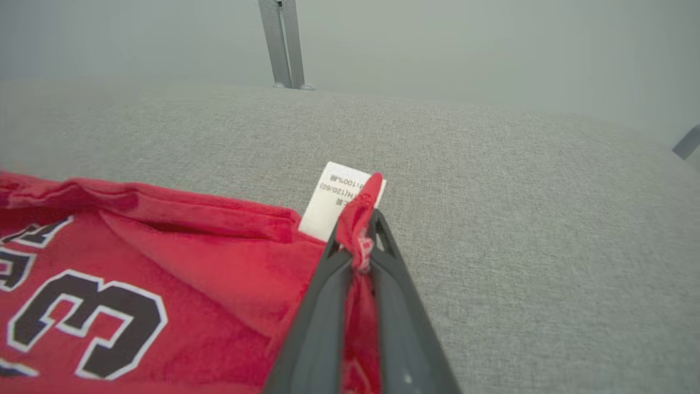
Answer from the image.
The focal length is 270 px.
> Pixel (549, 196) nearer to the lens than pixel (99, 305)?
no
> How far does the camera sit from pixel (479, 204) (m)? Roughly is fine. Number only.
0.20
> Tell me the distance between the camera and pixel (507, 370). Measure in m. Roughly is fine. Number only.
0.12
> What is the distance between the camera and pixel (145, 355) (m)? Roughly is fine. Number only.
0.12
> how far is it pixel (145, 355) to pixel (507, 370)
Measure in m. Roughly is fine. Number only.
0.17
> Distance of pixel (497, 302) relative to pixel (479, 204) (m)? Roughly is fine. Number only.
0.07
> How far does pixel (99, 305) sit from pixel (549, 196) (m)? Roughly is fine. Number only.
0.30
> Compute the depth of pixel (497, 302) in camera coordinates. Measure in m. Roughly is fine. Number only.
0.15
